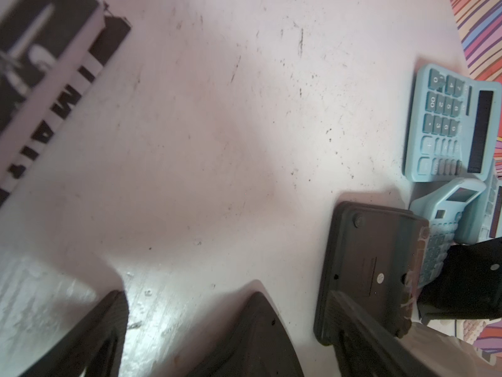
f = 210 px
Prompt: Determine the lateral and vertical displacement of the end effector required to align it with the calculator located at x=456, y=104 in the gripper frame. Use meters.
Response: Right: 0.256m, up: 0.057m.

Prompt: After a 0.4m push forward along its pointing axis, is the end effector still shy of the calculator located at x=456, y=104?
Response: No.

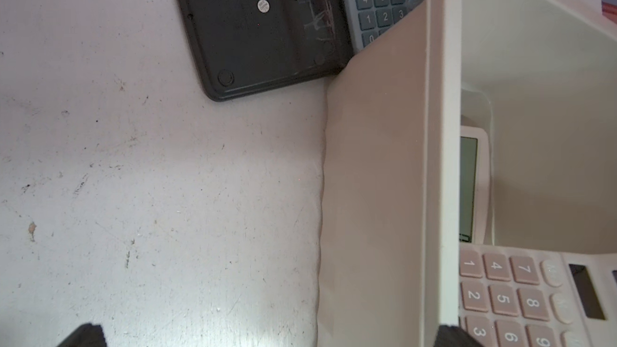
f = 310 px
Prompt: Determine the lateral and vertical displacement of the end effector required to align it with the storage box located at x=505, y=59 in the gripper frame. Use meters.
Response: Right: 0.177m, up: 0.046m.

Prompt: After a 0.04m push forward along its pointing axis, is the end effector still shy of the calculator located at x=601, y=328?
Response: Yes.

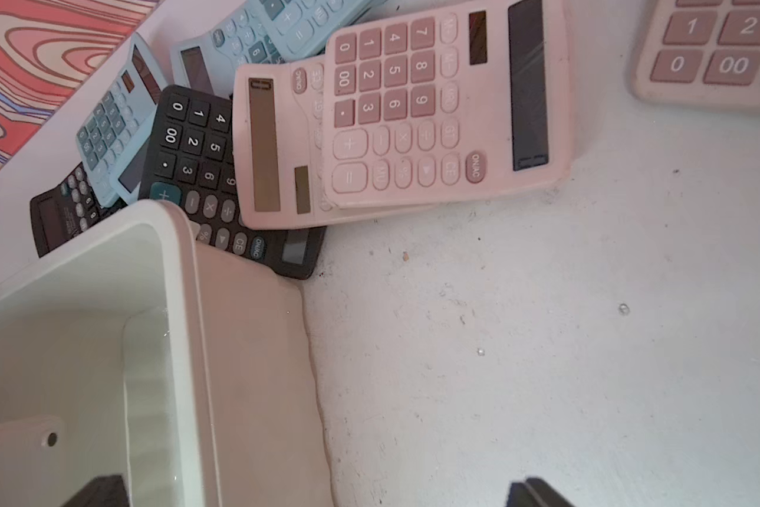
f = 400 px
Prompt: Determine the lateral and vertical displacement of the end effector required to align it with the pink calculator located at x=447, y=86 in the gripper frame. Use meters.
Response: Right: 0.075m, up: 0.076m.

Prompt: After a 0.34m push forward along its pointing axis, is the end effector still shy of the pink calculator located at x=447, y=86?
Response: No.

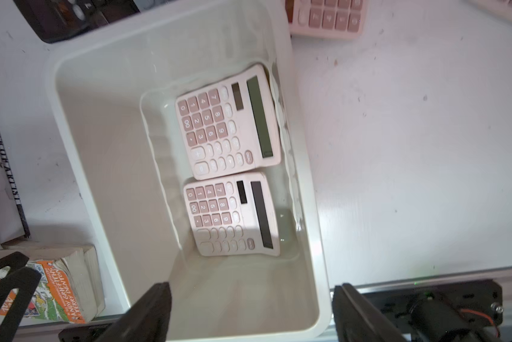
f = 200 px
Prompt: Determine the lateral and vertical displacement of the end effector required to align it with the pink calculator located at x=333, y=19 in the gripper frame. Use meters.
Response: Right: 0.093m, up: 0.142m.

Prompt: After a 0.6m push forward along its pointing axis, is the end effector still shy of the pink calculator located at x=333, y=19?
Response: No.

